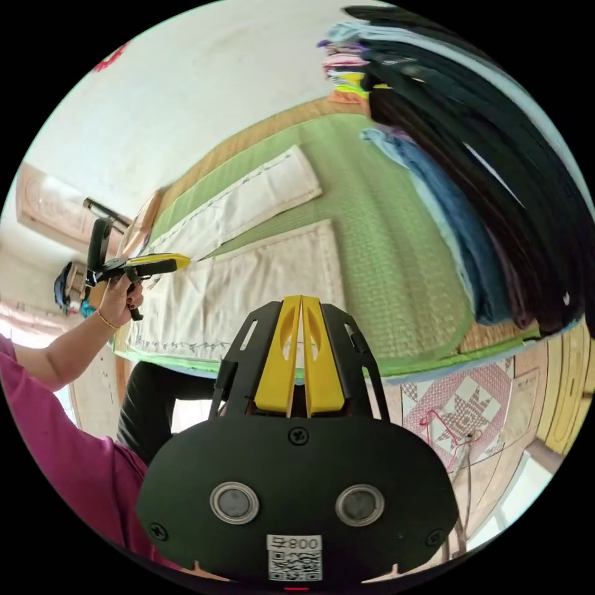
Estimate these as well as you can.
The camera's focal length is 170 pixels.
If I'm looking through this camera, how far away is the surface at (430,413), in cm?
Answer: 46.7
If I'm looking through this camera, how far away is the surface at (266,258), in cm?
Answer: 27.4
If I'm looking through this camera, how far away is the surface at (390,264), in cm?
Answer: 19.7
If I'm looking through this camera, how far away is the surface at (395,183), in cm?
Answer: 21.3
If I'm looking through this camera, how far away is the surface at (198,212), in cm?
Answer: 41.9
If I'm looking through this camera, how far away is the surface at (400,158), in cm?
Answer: 18.7
